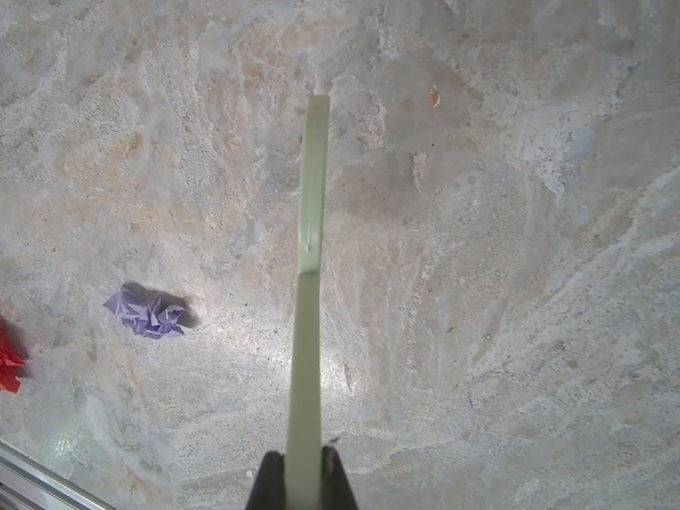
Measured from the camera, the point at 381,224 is 28 centimetres away.
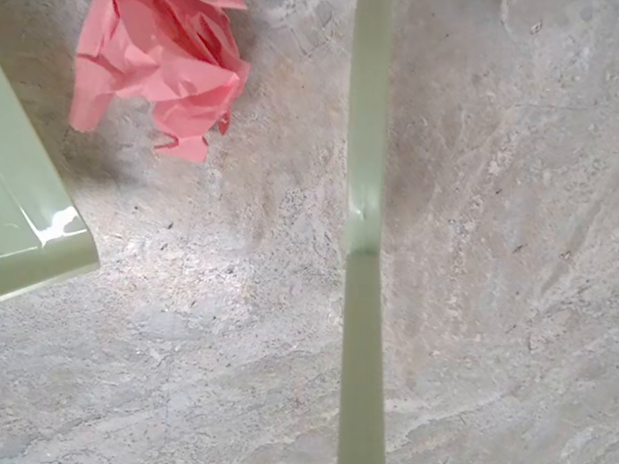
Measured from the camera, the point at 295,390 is 28 centimetres away.
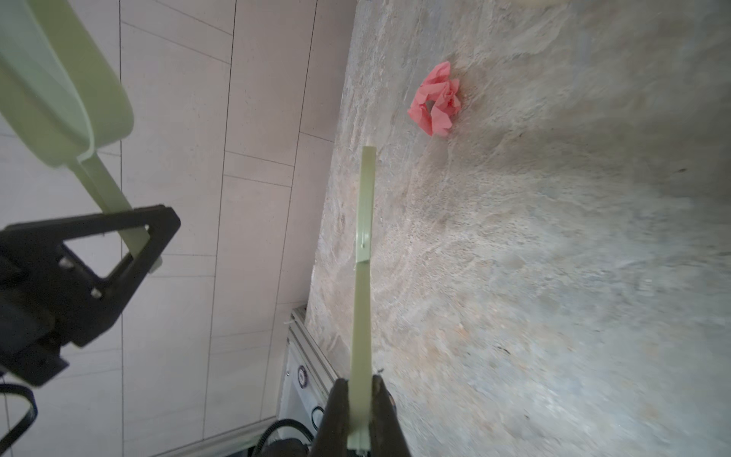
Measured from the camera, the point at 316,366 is 48 centimetres away.
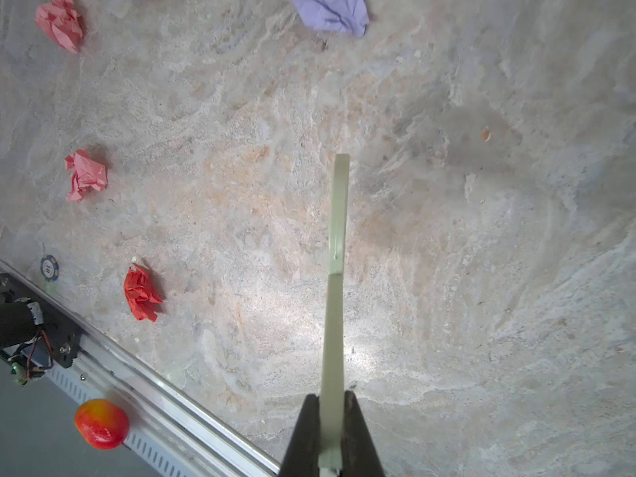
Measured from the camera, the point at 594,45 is 22 centimetres away.
